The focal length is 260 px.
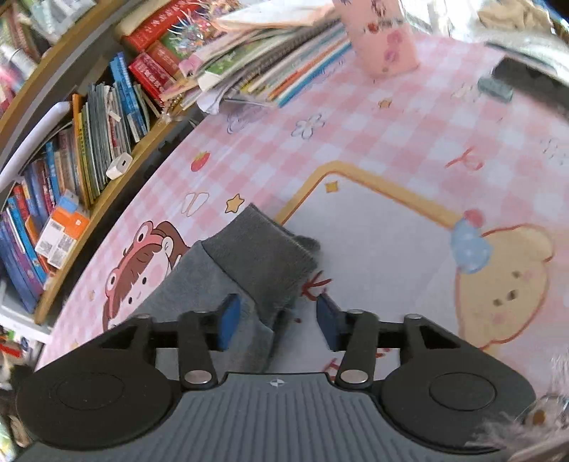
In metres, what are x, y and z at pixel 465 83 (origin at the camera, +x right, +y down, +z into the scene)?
(0.214, -0.172, 0.204)

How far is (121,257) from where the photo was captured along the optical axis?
0.38 m

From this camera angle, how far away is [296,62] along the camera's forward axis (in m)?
0.33

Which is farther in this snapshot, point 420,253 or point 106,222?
point 106,222

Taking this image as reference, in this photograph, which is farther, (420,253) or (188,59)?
(188,59)

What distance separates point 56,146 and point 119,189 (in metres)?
0.18

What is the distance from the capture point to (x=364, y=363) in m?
0.06

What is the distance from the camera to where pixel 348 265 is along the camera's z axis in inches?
7.46

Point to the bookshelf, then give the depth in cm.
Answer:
[71, 171], 42.5 cm

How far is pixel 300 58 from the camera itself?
1.073 ft

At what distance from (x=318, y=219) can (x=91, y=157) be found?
19.40 inches

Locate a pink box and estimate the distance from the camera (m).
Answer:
(381, 39), 0.224 m

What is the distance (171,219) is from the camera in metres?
0.34

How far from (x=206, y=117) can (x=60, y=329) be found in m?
0.55

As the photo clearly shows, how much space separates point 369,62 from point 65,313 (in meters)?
0.71

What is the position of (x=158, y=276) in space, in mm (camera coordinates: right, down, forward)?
(-142, 48, 300)

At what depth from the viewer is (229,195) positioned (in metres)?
0.30

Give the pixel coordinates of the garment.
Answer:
(199,295)

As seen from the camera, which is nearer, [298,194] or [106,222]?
[298,194]

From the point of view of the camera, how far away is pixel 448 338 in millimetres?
67
